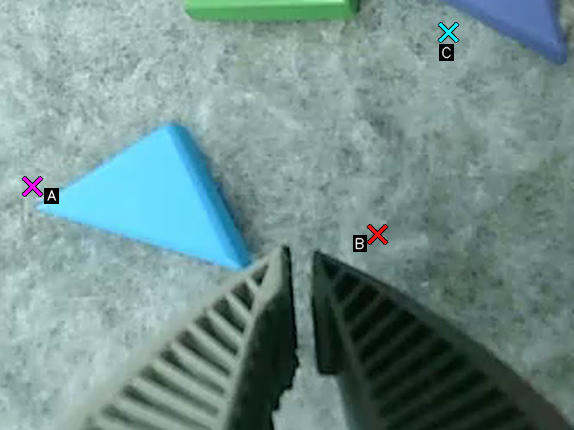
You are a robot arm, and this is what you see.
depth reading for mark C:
15.1 cm
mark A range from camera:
16.9 cm
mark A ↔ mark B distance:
7.3 cm
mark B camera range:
15.0 cm
